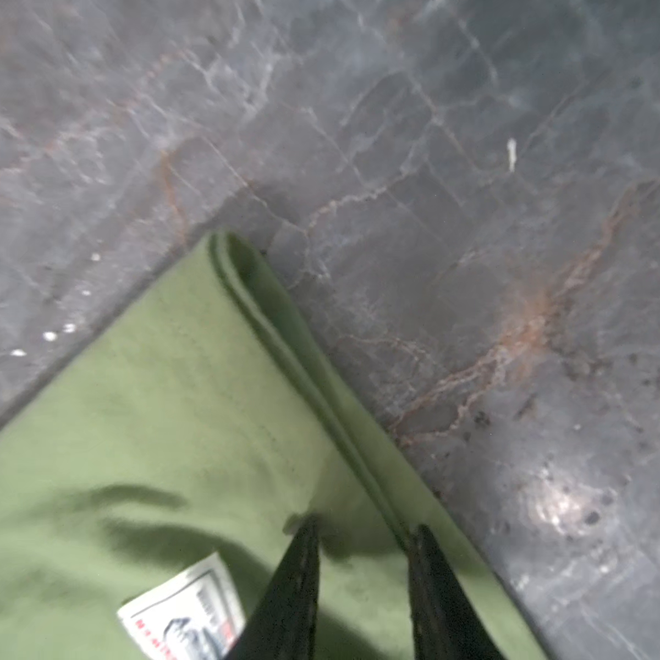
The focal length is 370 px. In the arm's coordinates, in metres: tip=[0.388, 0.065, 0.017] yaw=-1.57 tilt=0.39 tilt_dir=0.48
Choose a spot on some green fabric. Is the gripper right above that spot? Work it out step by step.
Green fabric: pixel (202, 432)
Spot straight below the gripper: (366, 523)
Offset right in the picture ≈ -0.047 m
Offset up in the picture ≈ 0.022 m
Picture right, in the arm's axes = (cos(yaw), sin(yaw)) = (cos(-1.57), sin(-1.57)) = (0.001, -1.000)
Picture up, in the arm's axes = (-sin(yaw), cos(yaw)) = (1.000, 0.001)
Move = offset right * picture right + offset up * picture up = -0.047 * (0.001, -1.000) + 0.022 * (1.000, 0.001) = (0.022, 0.047) m
Goal = tip + move = (0.388, 0.065) + (0.022, 0.047) = (0.410, 0.112) m
Distance to move = sqrt(0.022^2 + 0.047^2) = 0.052 m
Lined up (within 0.02 m)? 0.052 >= 0.02, so no
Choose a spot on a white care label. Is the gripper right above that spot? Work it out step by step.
White care label: pixel (183, 620)
Spot straight below the gripper: (366, 523)
Offset right in the picture ≈ -0.055 m
Offset up in the picture ≈ -0.035 m
Picture right, in the arm's axes = (cos(yaw), sin(yaw)) = (cos(-1.57), sin(-1.57)) = (0.001, -1.000)
Picture up, in the arm's axes = (-sin(yaw), cos(yaw)) = (1.000, 0.001)
Move = offset right * picture right + offset up * picture up = -0.055 * (0.001, -1.000) + (-0.035) * (1.000, 0.001) = (-0.035, 0.055) m
Goal = tip + move = (0.388, 0.065) + (-0.035, 0.055) = (0.353, 0.120) m
Distance to move = sqrt((-0.035)^2 + 0.055^2) = 0.065 m
Lined up (within 0.02 m)? 0.065 >= 0.02, so no
